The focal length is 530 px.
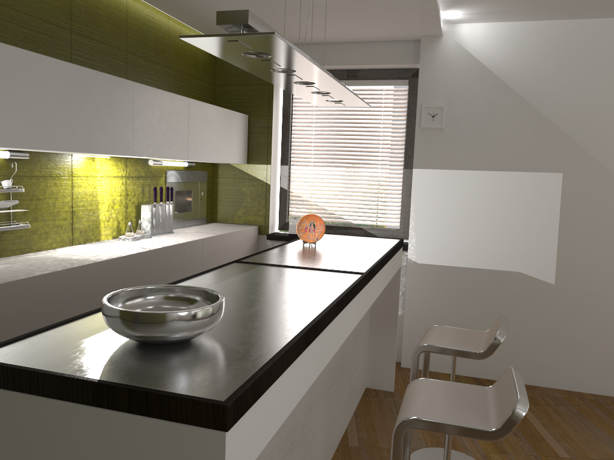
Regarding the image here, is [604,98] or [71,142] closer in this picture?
[71,142]

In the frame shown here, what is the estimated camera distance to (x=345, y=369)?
3164 millimetres

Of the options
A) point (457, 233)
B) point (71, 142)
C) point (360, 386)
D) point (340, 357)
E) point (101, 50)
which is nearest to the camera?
point (71, 142)

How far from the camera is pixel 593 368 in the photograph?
400cm

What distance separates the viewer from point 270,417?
4.13 ft

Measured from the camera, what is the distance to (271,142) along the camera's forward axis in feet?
15.4

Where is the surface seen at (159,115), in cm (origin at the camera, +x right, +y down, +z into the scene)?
(-93, -73, 337)

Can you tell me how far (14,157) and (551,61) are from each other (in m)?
3.59

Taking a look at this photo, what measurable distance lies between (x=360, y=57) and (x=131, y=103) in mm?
2091

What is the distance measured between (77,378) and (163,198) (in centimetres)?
311

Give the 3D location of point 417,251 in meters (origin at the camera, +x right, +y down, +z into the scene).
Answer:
(0.89, 0.18, 4.30)

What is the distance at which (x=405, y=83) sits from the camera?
4482 millimetres

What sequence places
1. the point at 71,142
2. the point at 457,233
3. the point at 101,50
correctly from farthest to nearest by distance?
1. the point at 457,233
2. the point at 101,50
3. the point at 71,142

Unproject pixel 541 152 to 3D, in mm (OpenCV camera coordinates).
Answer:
(1749, -580, 3972)

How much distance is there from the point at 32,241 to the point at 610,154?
3850 millimetres

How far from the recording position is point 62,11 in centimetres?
297

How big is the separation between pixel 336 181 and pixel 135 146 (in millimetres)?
2063

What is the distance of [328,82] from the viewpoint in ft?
7.92

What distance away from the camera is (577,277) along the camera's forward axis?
3.98 metres

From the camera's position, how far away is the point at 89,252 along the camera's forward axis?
117 inches

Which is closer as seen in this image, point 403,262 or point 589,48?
point 589,48

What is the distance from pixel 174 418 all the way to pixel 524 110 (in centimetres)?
372

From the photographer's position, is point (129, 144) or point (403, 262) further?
point (403, 262)
